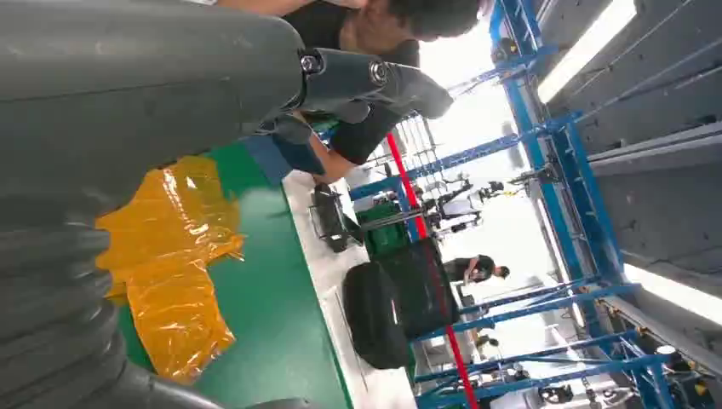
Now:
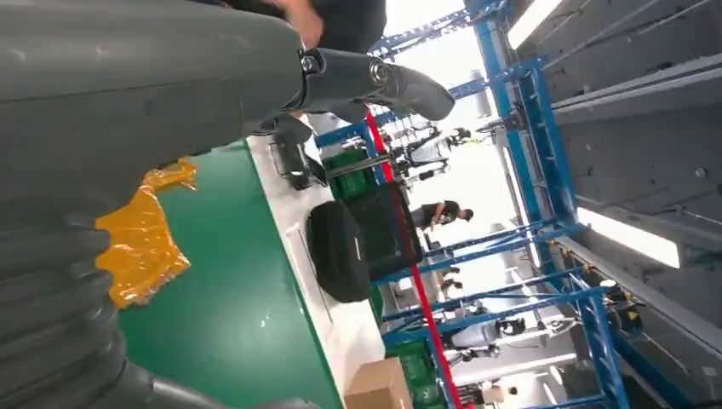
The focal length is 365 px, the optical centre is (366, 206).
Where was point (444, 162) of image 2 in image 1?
[476, 214]
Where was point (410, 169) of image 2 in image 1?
[442, 222]
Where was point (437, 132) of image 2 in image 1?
[468, 185]
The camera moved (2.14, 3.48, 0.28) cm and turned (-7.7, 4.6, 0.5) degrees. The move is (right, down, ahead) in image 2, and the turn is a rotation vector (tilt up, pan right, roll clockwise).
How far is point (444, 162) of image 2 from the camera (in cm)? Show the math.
Match in image 1: (476, 214)
Lens distortion: small
Without the rotation = (476, 214) rotated by (7.7, -4.6, -0.5) degrees = (445, 164)
Parallax in y = 164 - 162 = 2 px, too small to triangulate
Depth ~ 399.3 cm
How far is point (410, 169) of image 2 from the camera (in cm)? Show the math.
Match in image 1: (442, 222)
Lens distortion: small
Without the rotation = (442, 222) rotated by (7.7, -4.6, -0.5) degrees = (412, 172)
Parallax in y = 172 - 169 = 3 px, too small to triangulate
Depth ~ 411.7 cm
